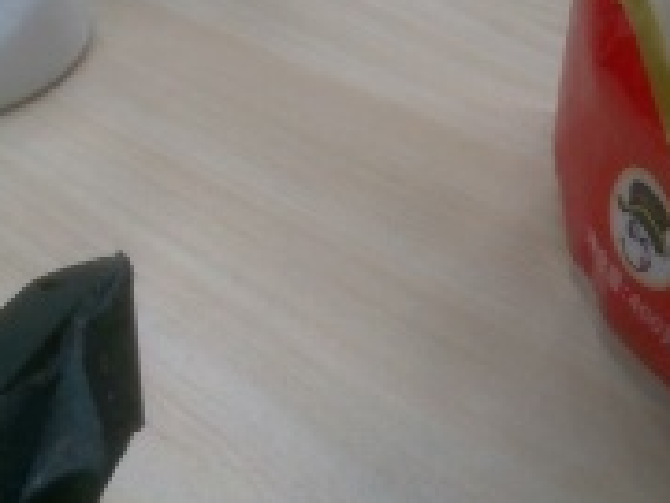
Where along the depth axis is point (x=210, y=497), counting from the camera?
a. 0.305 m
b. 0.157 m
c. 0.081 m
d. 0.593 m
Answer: b
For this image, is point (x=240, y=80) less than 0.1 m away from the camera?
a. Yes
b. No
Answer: b
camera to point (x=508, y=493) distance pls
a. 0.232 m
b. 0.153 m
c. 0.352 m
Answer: b
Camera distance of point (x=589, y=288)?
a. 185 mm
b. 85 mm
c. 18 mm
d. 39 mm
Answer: a
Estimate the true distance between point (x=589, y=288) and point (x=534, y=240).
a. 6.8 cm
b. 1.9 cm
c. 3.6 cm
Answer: b
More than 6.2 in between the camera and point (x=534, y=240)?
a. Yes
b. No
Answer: a
